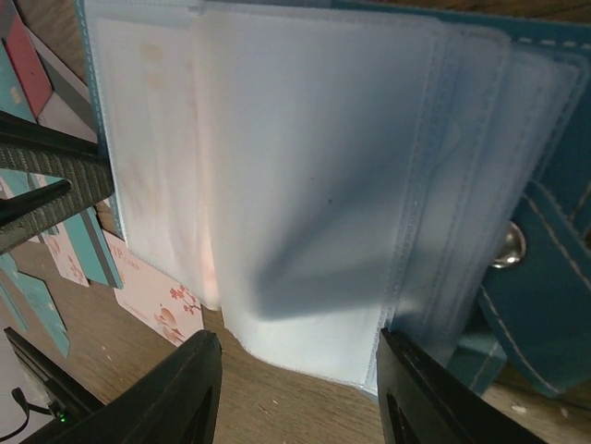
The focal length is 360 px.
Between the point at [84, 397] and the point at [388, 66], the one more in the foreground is the point at [388, 66].
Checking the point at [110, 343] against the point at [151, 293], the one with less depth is the point at [151, 293].
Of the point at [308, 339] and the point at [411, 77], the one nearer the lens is the point at [411, 77].
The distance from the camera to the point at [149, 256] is 15 cm.
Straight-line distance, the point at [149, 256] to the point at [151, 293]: 5 cm.
